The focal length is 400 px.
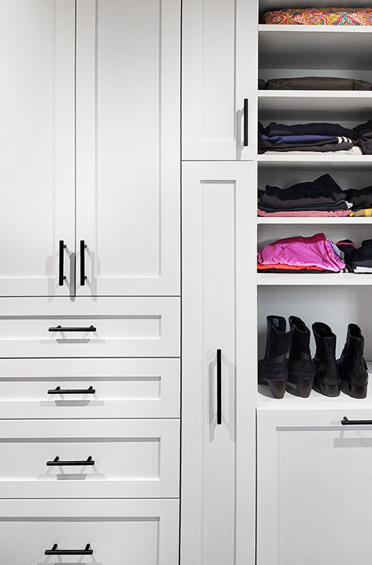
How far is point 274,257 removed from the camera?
1681 mm

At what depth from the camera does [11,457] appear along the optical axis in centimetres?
146

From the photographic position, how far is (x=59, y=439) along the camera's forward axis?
4.81 feet

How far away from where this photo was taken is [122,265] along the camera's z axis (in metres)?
1.46

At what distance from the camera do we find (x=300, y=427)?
57.6 inches

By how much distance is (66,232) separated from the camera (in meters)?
1.45

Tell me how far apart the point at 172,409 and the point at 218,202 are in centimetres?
78

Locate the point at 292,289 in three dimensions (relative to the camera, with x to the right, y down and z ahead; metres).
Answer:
(0.50, 0.03, 1.88)

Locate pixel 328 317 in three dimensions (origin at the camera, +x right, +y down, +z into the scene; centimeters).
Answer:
(67, 17, 188)

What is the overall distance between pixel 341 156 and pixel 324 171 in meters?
0.30

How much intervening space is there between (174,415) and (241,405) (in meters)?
0.25

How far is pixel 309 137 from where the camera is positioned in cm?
160

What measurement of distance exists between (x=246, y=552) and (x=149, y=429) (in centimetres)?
57

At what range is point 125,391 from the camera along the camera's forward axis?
57.8 inches

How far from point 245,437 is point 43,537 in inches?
32.4

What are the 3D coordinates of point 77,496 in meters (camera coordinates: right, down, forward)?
(-0.40, 0.79, 1.46)

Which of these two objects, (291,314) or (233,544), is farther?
(291,314)

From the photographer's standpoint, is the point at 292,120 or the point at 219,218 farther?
the point at 292,120

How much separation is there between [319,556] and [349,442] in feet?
1.42

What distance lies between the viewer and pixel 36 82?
4.69ft
